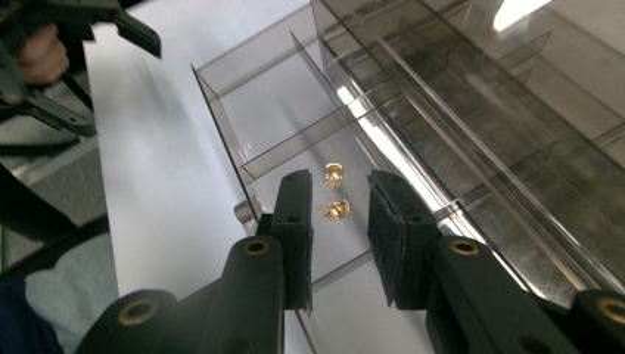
From the camera, how far is the surface at column 58, row 173? Tell me briefly.
I'd estimate 1183 mm.
From where this photo was taken, how far away is the surface at column 316, row 326? Tell me briefly.
It's 204 mm away.
How much is the distance from the surface at column 145, row 244 to the surface at column 15, row 188? Tell me briefly.
Roughly 309 mm.
